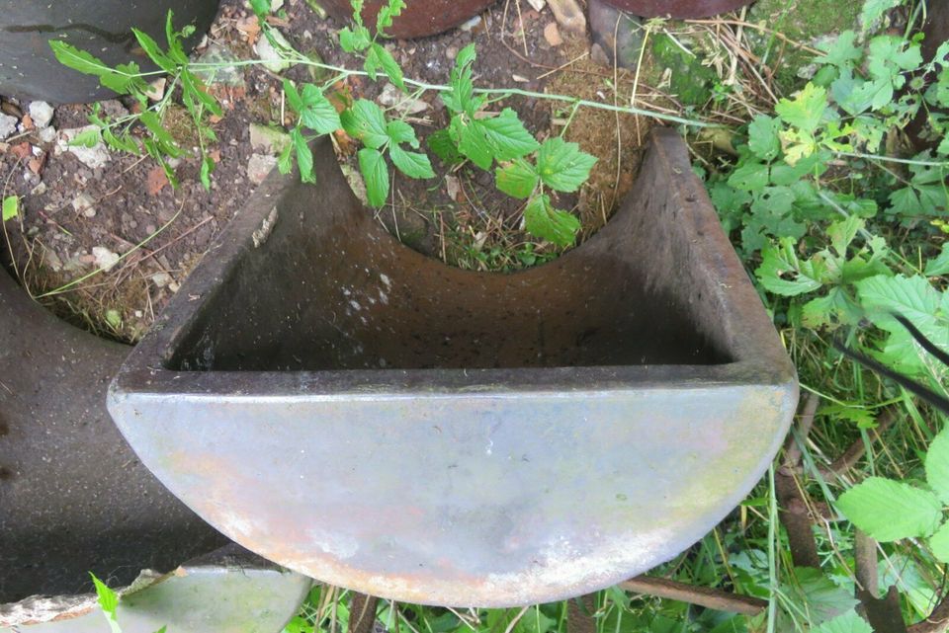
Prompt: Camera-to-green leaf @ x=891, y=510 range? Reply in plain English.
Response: Roughly 595 millimeters from the viewpoint.

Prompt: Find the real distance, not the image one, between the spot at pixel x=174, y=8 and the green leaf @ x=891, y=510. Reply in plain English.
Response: I get 700 millimeters.

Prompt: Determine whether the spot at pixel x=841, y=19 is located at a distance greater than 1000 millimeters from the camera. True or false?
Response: False.

